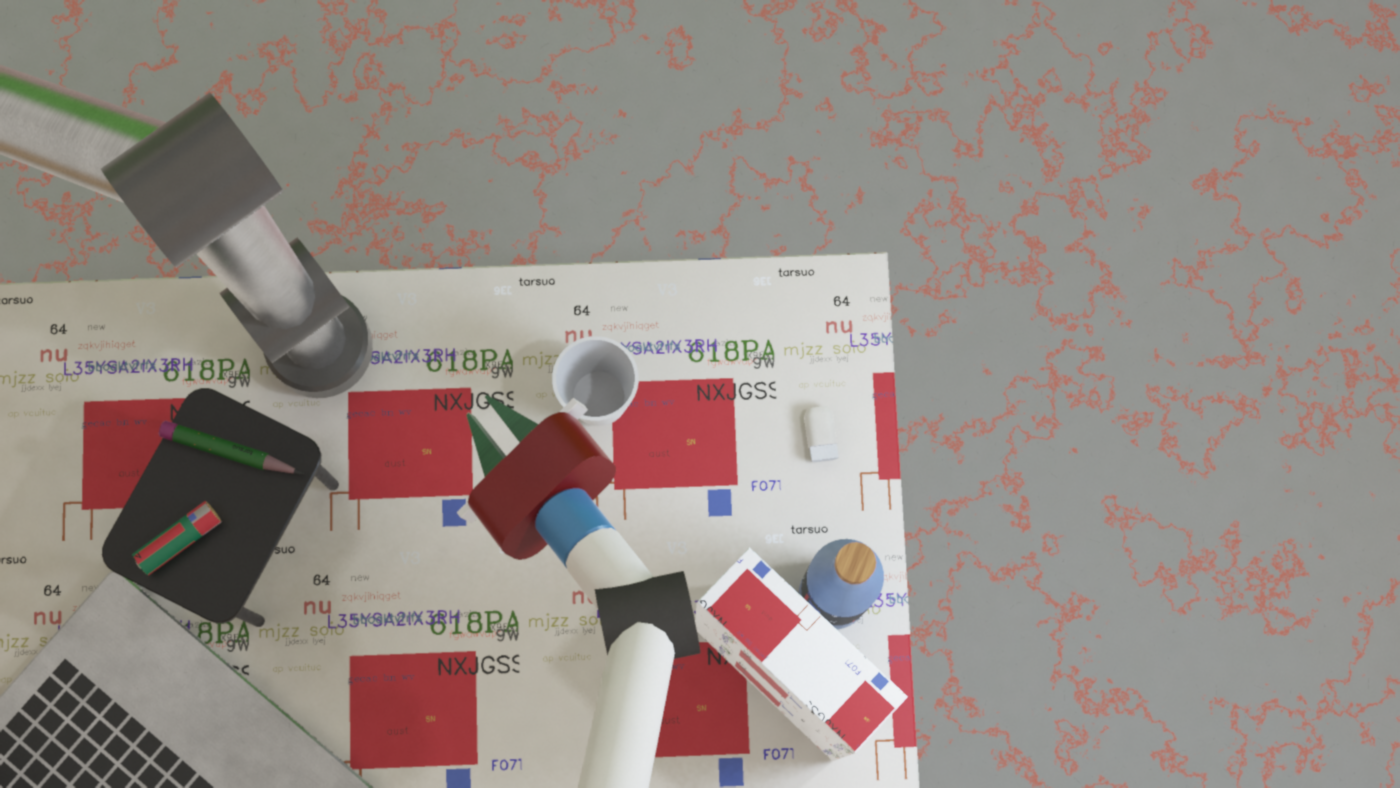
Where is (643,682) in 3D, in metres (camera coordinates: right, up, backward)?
(-0.037, -0.188, -1.350)

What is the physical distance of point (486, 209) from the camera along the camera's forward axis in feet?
8.41

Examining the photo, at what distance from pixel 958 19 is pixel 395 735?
129.9cm

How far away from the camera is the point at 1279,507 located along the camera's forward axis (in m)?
2.50

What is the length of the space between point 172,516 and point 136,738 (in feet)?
0.70

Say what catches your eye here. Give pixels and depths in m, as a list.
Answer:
- cup [596, 378]: 1.804 m
- bottle [843, 581]: 1.565 m

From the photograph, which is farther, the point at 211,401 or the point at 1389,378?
the point at 1389,378

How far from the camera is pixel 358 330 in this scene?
1.78 m

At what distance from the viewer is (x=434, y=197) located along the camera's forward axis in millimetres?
2566

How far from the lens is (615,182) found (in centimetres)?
257.3

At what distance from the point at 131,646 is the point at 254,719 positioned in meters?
0.12

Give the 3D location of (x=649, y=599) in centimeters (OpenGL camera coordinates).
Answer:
(-3.4, -13.8, -138.8)

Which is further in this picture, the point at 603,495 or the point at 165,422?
the point at 603,495

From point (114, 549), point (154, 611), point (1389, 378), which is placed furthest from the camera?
point (1389, 378)

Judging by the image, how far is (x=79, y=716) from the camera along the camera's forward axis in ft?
5.68

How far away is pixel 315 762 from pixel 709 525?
1.267 feet

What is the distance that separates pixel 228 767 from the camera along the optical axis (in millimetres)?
1726

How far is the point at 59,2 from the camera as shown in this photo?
261.2 cm
